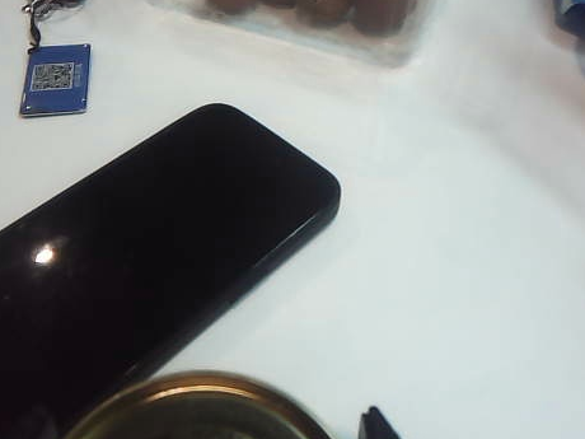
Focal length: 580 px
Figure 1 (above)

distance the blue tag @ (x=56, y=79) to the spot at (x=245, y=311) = 15.7 centimeters
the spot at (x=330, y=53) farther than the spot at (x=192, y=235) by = 8.8 centimeters
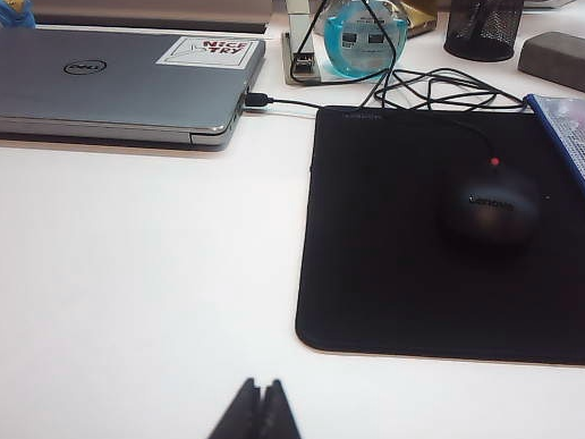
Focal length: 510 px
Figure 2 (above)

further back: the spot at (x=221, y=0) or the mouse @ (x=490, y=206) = The spot at (x=221, y=0)
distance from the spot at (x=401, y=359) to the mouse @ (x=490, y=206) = 11.3 centimeters
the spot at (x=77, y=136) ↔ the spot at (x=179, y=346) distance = 24.0 centimeters
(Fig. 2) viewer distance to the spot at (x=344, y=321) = 27.2 centimeters
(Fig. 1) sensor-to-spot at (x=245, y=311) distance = 19.9 centimeters
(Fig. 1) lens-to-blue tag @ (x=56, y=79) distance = 27.3 centimeters
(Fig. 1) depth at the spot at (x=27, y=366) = 17.5 centimeters
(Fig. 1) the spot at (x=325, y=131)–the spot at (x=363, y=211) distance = 4.8 centimeters
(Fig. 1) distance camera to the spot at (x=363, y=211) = 22.9 centimeters
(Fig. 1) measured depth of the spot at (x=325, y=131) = 25.8 centimeters
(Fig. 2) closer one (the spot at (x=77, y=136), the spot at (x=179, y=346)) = The spot at (x=179, y=346)
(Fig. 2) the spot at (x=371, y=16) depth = 50.2 centimeters
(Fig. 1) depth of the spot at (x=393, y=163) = 24.5 centimeters
